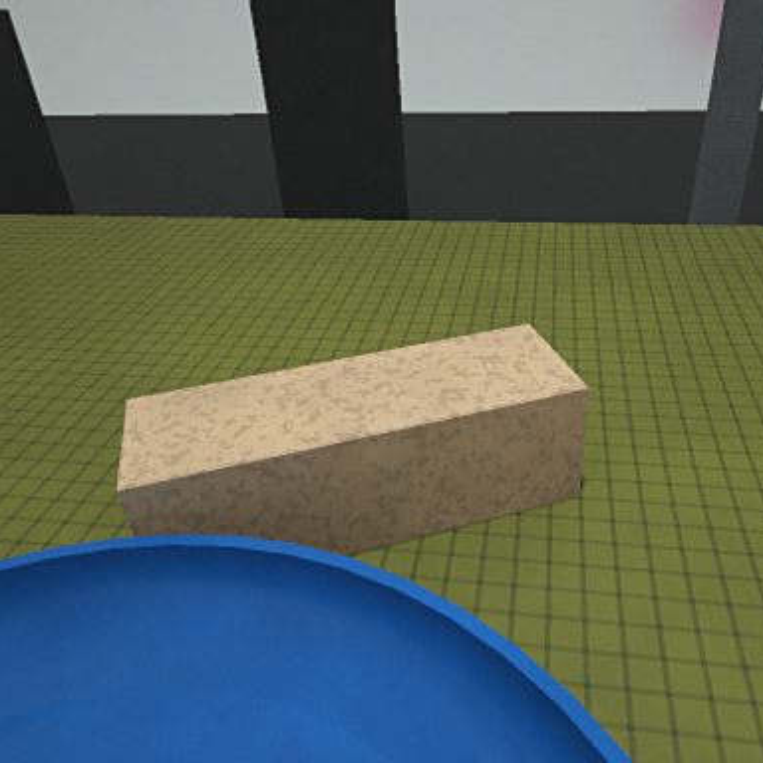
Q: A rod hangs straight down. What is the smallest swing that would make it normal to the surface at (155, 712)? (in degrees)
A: 0°.
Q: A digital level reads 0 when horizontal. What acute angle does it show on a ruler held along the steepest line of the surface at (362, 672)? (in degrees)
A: 35°.
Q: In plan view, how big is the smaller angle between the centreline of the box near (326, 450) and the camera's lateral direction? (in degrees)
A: 14°.
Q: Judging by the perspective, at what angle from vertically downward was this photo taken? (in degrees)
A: 58°.
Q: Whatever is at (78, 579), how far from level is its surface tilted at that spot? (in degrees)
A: 75°.
